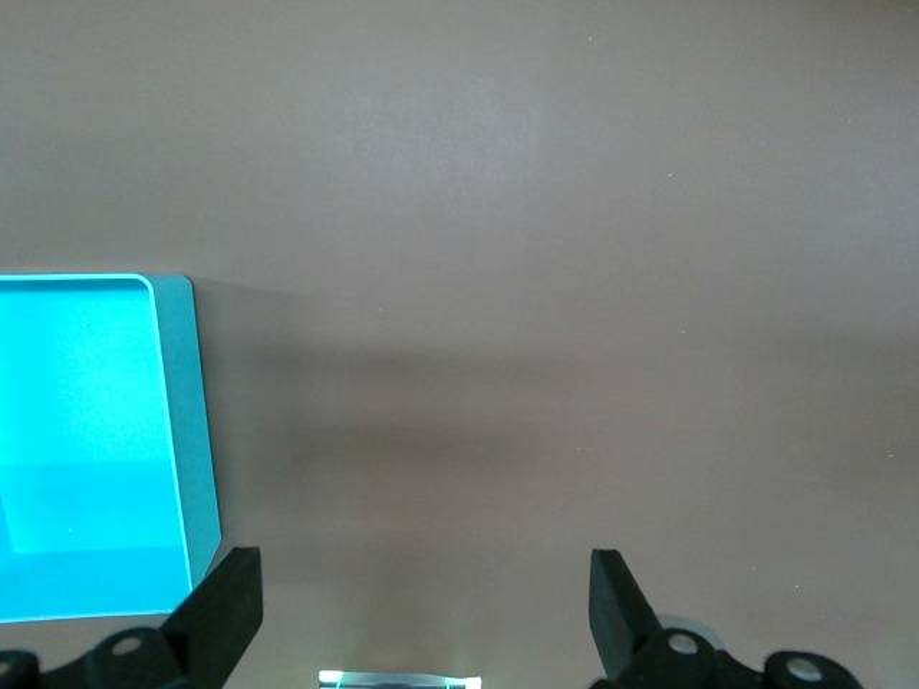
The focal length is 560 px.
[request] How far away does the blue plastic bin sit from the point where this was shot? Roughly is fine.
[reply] 24 in
